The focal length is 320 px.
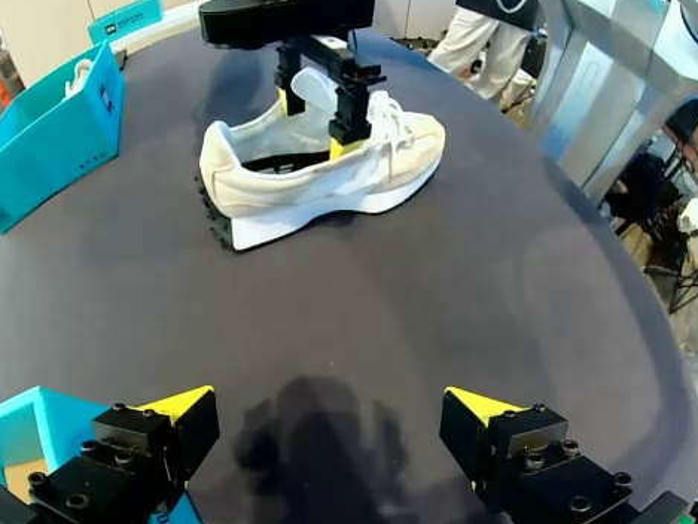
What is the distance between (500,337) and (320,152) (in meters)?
0.269

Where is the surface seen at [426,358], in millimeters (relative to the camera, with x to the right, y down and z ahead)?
(69, 85, 265)

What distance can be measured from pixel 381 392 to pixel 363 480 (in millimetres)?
77

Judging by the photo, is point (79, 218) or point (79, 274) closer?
point (79, 274)

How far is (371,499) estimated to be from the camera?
0.657ft

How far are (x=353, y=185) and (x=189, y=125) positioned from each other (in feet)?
1.037

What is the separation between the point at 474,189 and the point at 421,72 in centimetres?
33.3

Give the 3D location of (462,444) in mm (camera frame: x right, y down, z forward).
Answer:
(39, 60, 88)

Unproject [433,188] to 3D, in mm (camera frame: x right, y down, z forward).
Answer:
(104, -90, 368)

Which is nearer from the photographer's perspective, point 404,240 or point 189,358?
point 189,358

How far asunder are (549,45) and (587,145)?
28.3cm

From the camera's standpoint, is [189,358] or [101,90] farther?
[101,90]

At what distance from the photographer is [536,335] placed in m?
0.280

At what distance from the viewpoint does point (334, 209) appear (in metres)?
0.322

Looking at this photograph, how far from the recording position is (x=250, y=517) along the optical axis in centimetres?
18.3

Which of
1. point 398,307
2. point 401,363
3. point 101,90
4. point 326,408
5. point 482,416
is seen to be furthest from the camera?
point 101,90

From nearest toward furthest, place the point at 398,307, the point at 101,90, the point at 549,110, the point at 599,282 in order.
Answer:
1. the point at 398,307
2. the point at 599,282
3. the point at 101,90
4. the point at 549,110

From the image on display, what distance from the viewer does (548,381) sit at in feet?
0.836

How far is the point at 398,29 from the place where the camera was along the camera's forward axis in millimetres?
2116

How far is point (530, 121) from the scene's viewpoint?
75.1cm

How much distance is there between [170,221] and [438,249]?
0.304 meters

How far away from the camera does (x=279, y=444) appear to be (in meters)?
0.220

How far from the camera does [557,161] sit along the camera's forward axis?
2.205 feet
